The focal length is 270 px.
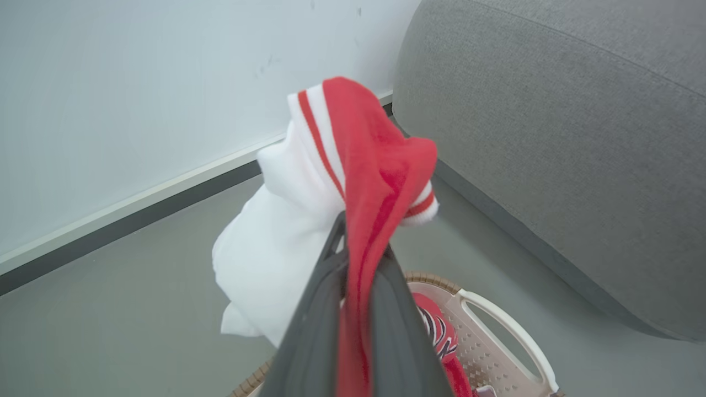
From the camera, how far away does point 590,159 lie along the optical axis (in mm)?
275

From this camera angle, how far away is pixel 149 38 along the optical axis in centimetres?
32.3

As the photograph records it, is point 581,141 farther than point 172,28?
No

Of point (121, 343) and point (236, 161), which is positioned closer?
point (121, 343)

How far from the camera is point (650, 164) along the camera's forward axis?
241 millimetres

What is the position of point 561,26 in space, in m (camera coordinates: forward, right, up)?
(0.276, 0.224, 0.201)

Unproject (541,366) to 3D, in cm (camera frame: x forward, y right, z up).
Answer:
(22.1, 16.0, -13.3)

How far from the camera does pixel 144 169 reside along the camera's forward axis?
428 mm

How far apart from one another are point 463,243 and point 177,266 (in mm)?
492

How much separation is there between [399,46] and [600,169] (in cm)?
45.0

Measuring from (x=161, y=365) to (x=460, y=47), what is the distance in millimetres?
581

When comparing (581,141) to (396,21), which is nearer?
(581,141)

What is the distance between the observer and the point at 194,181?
0.486 meters

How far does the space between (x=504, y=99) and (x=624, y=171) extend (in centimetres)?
14.7

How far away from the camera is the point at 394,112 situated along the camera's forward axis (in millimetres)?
480

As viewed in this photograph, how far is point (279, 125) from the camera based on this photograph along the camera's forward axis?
525mm

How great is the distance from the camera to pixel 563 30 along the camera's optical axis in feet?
0.900

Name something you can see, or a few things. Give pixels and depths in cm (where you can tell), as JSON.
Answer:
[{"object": "jersey", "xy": [380, 148]}, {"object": "basket", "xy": [498, 325]}, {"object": "dark baseboard", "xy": [140, 220], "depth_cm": 46.9}]
